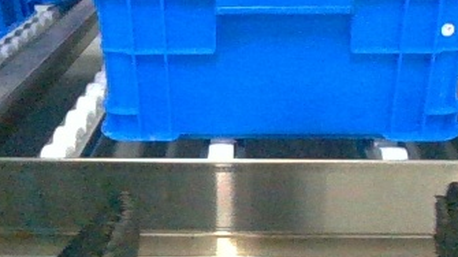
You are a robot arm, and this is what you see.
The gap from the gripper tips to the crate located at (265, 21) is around 0.338m.
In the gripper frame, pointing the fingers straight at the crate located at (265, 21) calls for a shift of 0.014m right and 0.088m down.
